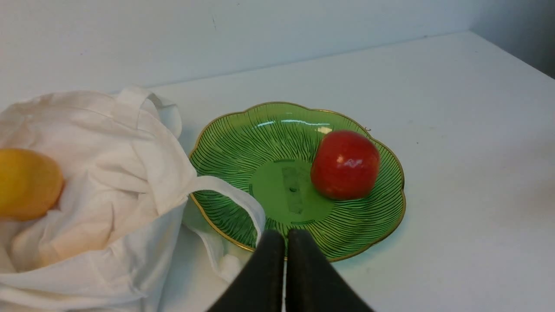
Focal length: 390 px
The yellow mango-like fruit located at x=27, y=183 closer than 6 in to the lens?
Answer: no
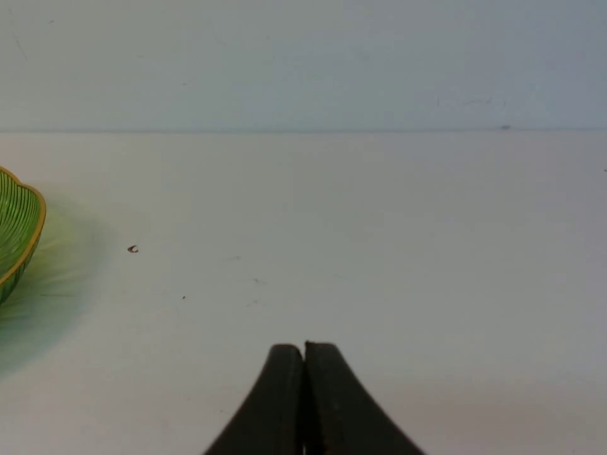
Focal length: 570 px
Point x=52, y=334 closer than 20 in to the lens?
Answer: yes
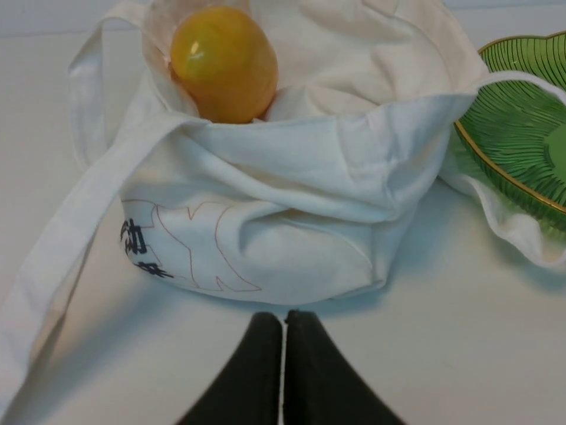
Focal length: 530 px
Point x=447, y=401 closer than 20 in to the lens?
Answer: yes
